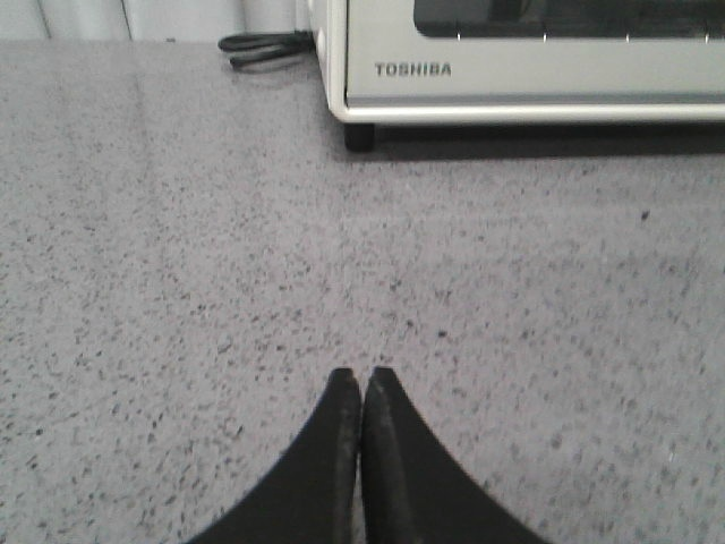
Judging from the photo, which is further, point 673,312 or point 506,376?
point 673,312

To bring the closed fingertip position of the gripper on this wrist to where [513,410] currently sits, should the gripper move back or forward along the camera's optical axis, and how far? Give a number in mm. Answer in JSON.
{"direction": "forward", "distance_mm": 59}

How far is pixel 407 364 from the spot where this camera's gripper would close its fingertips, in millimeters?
76

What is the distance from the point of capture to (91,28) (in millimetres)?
540

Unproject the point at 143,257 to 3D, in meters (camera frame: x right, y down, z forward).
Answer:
(-0.094, 0.004, 0.240)

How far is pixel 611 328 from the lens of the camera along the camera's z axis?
0.207 meters

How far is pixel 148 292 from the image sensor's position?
220 millimetres

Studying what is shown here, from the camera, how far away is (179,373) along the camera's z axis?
7.28 inches

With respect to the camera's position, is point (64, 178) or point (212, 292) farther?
point (64, 178)

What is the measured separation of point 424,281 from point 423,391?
0.058 m

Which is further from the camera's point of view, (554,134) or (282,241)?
(554,134)

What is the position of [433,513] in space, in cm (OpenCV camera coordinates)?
(0.8, 3.1, 6.6)

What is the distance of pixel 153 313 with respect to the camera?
210 mm

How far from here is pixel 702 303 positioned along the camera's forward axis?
219 mm

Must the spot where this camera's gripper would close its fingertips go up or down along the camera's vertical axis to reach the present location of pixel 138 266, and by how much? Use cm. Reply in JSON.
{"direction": "up", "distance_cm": 2.6}

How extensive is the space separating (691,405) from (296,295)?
140mm

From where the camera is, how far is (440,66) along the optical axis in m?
0.291

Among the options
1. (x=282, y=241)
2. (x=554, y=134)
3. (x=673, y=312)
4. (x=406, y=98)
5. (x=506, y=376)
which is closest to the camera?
(x=506, y=376)

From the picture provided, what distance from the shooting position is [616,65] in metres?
0.296

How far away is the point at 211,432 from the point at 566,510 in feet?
0.332

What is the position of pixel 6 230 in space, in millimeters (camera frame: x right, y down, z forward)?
(-162, -9, 256)

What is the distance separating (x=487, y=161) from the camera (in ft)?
1.065

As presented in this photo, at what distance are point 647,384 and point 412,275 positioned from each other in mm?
92

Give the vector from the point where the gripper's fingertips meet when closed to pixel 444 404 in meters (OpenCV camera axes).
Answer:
(0.026, 0.016, 0.060)

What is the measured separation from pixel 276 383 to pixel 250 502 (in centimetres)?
11.6

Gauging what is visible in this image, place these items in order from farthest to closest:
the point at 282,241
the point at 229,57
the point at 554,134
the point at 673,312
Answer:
the point at 229,57, the point at 554,134, the point at 282,241, the point at 673,312

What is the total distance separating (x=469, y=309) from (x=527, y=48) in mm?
153
